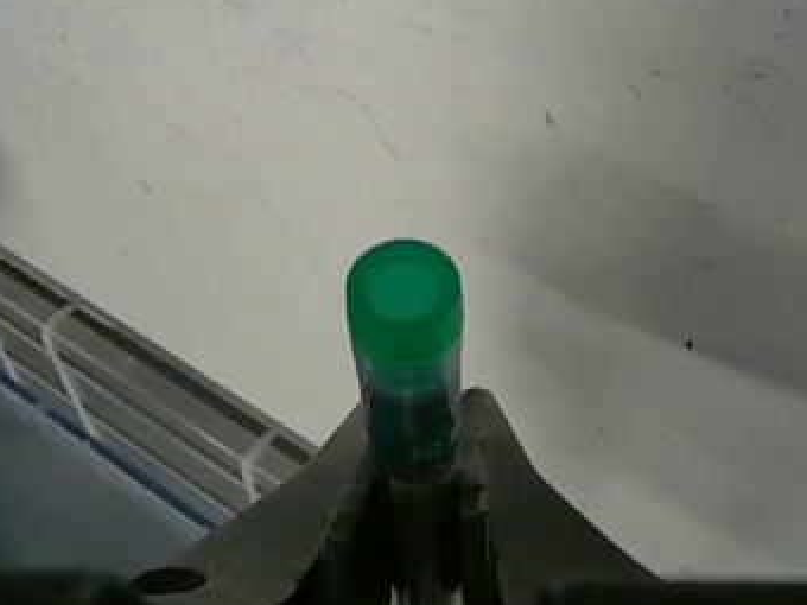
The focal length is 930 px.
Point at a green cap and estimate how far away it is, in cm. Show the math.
Pixel: (404, 295)
Edge pixels: (404, 240), (404, 364)
Apparent size = 364 − 240 = 124 px
Physical size ≈ 1.2 cm
Distance from the camera = focal length × physical size / apparent size = 930 × 1.2 / 124 = 9.0 cm
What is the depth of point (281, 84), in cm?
17.5
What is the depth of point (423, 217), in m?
0.173
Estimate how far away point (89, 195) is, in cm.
25.0
